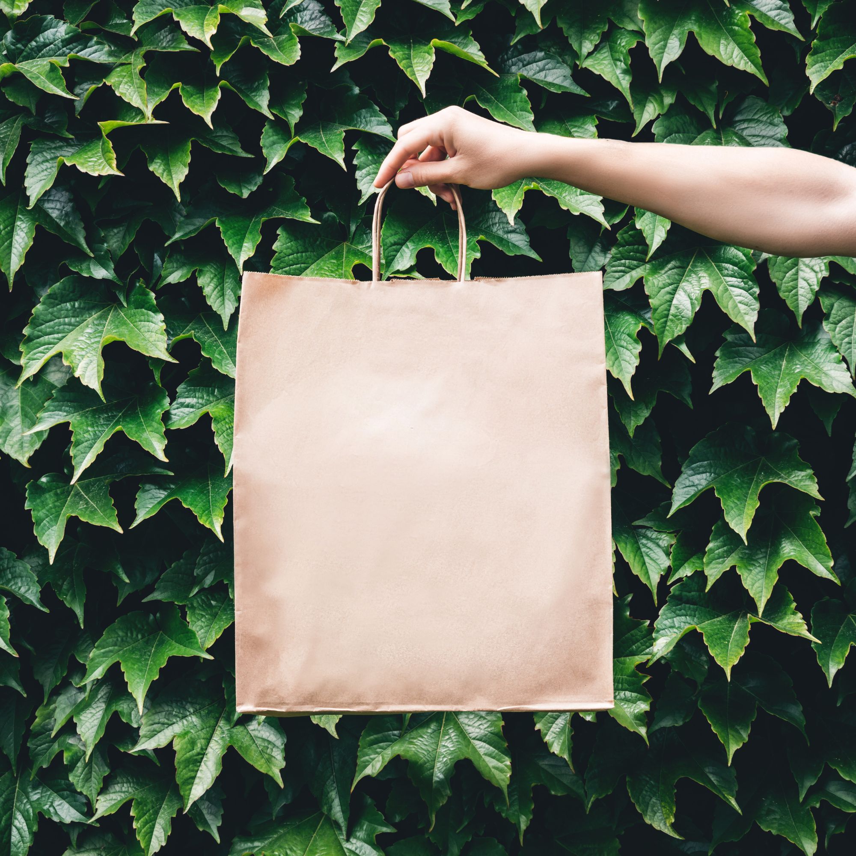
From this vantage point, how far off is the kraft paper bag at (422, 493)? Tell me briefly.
72.5 centimetres.

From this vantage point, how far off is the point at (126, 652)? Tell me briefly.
105.4 centimetres.

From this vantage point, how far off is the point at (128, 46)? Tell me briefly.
105.1 centimetres.

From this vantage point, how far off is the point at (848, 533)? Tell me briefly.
108.5 centimetres.

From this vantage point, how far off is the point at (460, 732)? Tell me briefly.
105.8 centimetres.

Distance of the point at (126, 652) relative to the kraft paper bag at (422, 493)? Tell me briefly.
roughly 47.5 centimetres

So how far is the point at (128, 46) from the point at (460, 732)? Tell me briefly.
Close to 75.3 centimetres.

